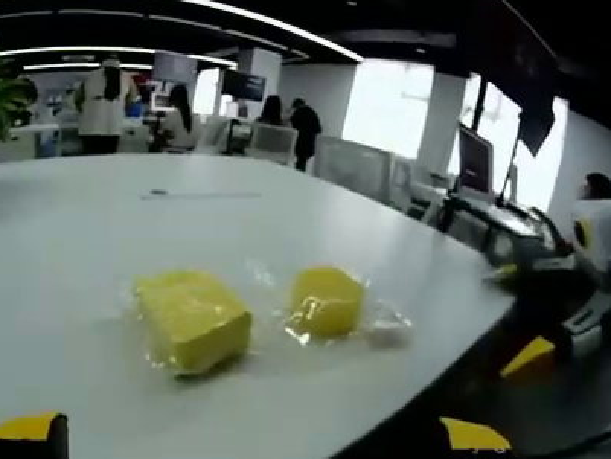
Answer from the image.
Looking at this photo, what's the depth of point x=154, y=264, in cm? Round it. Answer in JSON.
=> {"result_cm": 34}
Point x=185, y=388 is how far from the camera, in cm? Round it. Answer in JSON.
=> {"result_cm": 19}
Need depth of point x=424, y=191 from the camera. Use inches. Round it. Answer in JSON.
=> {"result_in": 93}
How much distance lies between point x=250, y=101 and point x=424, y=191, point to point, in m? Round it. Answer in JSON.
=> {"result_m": 2.45}
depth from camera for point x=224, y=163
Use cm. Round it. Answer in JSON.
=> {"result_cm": 109}
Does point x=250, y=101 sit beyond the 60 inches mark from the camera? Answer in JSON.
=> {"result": true}
